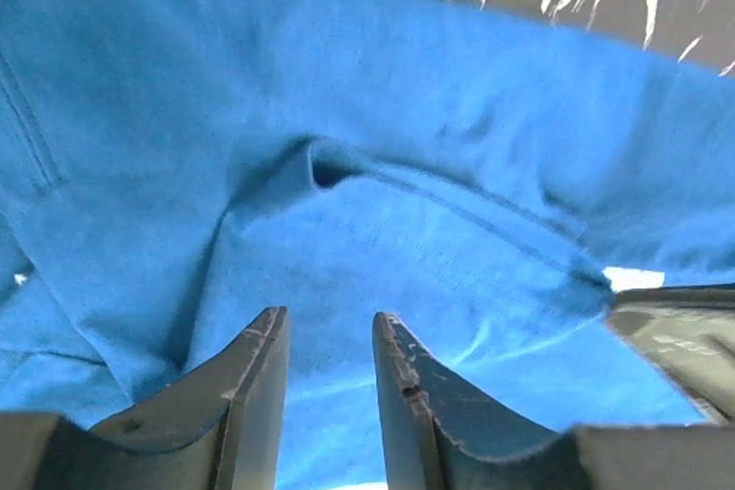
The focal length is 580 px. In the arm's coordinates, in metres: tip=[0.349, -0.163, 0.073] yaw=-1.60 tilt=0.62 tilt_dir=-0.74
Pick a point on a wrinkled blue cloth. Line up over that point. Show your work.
Wrinkled blue cloth: at (166, 130)
Spot straight below the gripper: (267, 255)
Error right in the image ≈ -0.029 m
Error up in the image ≈ 0.045 m
Image right, in the arm's axes = (cos(yaw), sin(yaw)) = (cos(-1.60), sin(-1.60)) = (-0.029, -1.000)
Image up, in the arm's axes = (-sin(yaw), cos(yaw)) = (1.000, -0.029)
Move = error right × image right + error up × image up = -0.029 × (-0.029, -1.000) + 0.045 × (1.000, -0.029) = (0.046, 0.028) m
New position = tip + move = (0.349, -0.163) + (0.046, 0.028) = (0.395, -0.135) m
Distance to move = √(0.046² + 0.028²) = 0.054 m
Lined up before the move (within 0.02 m)? 0.054 ≥ 0.02, so no
